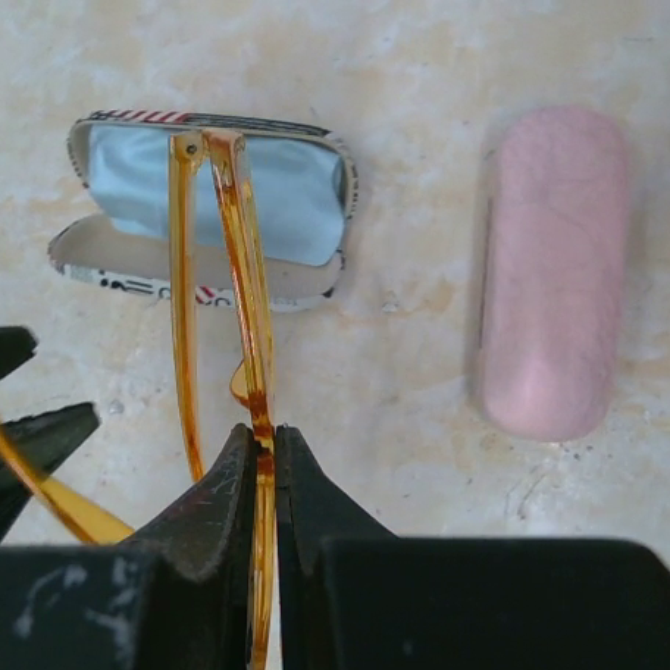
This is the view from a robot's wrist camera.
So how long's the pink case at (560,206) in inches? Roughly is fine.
6
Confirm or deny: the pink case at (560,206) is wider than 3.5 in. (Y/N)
N
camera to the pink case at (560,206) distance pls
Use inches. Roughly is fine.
10
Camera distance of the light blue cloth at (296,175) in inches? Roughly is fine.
12
